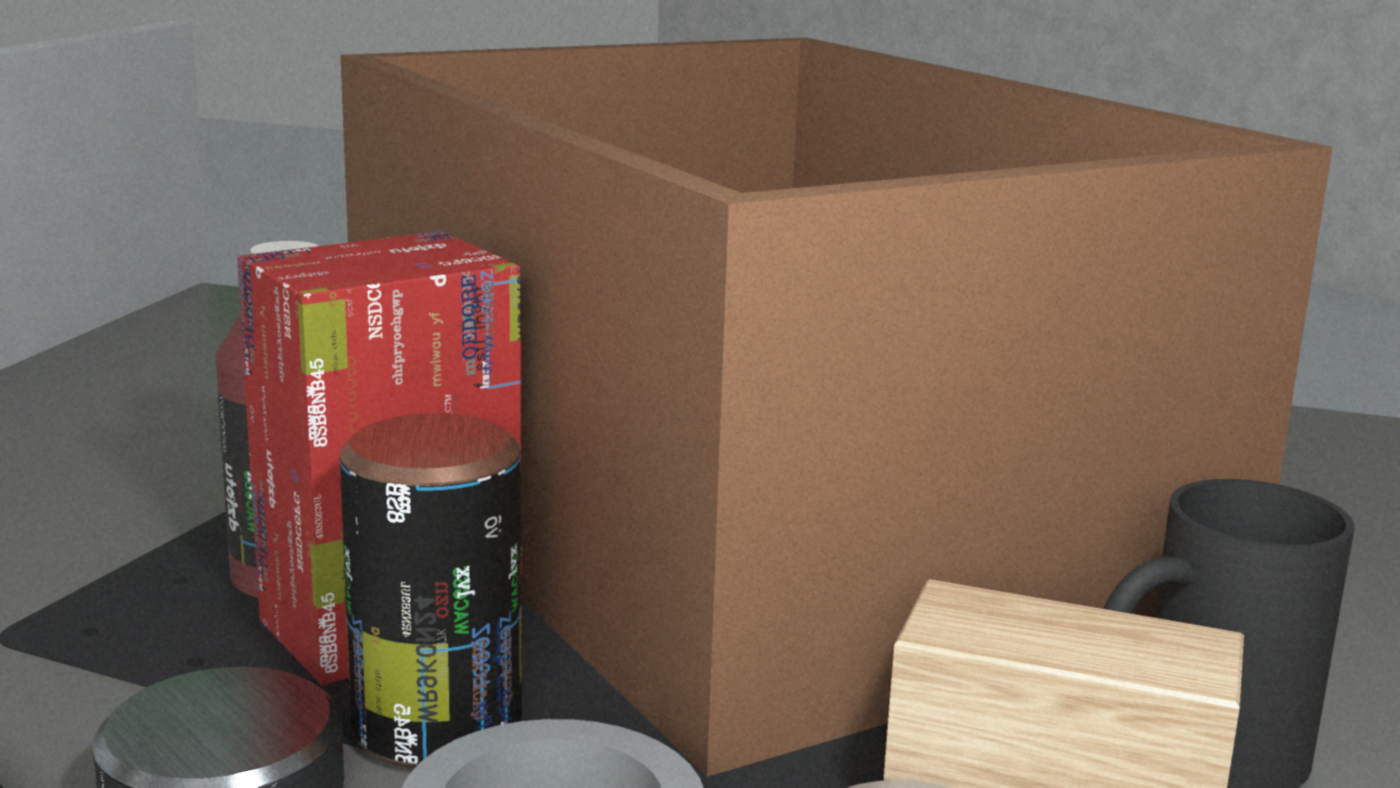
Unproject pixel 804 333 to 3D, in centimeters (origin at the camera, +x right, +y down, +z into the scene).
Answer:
(3.7, -2.1, 57.2)

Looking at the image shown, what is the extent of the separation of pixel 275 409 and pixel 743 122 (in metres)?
0.42

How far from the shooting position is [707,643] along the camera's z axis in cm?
59.5

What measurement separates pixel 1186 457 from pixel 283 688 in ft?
1.27

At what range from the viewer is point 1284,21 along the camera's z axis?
3983 mm

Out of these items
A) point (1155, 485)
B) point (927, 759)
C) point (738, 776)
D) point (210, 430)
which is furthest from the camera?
point (210, 430)

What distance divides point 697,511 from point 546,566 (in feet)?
0.49

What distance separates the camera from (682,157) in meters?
0.97

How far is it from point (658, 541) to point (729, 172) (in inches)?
16.69

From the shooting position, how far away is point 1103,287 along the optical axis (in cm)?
64.1

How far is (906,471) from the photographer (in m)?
0.62

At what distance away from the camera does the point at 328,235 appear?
419.6cm

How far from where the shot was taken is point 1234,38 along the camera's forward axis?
410.3cm

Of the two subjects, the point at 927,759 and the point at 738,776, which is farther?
the point at 738,776

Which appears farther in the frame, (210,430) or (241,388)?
(210,430)

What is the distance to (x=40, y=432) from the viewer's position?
934 millimetres

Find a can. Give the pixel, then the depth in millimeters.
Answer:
[431, 581], 580 millimeters

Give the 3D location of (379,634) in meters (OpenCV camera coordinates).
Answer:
(-0.117, 0.088, 0.591)
